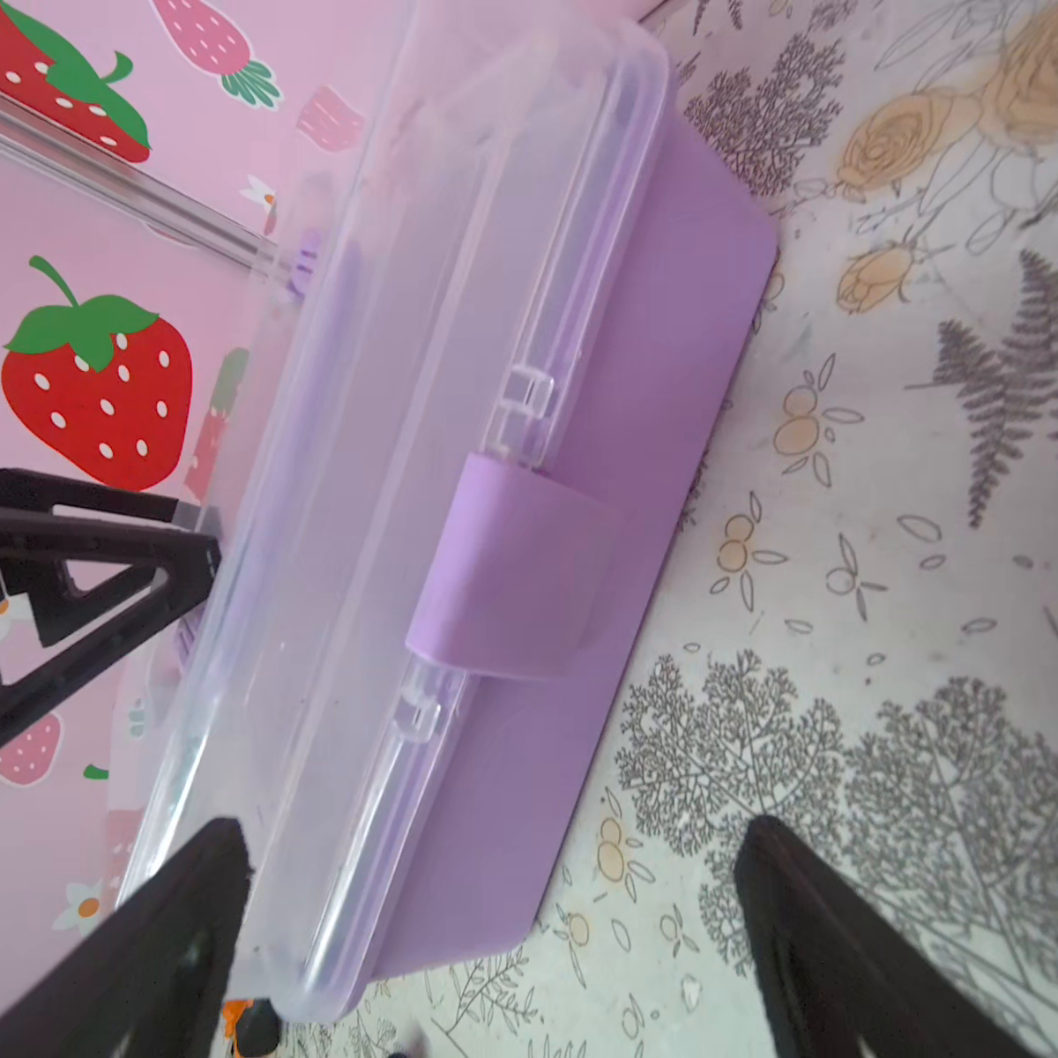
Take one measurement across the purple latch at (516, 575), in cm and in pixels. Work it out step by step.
Real span ≈ 4.9 cm
Edges: (482, 675), (550, 478)
Span in pixels = sqrt((550 - 482)^2 + (675 - 478)^2) = 208 px
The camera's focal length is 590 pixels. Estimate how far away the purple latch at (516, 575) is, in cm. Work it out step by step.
Distance from the camera = focal length * real span / span in pixels = 590 * 4.9 / 208 = 13.9 cm
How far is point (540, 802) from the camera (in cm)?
18.7
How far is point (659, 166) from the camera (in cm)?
14.9
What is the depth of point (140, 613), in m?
0.166
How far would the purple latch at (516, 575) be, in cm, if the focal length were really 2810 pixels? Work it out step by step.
Distance from the camera = focal length * real span / span in pixels = 2810 * 4.9 / 208 = 66.2 cm
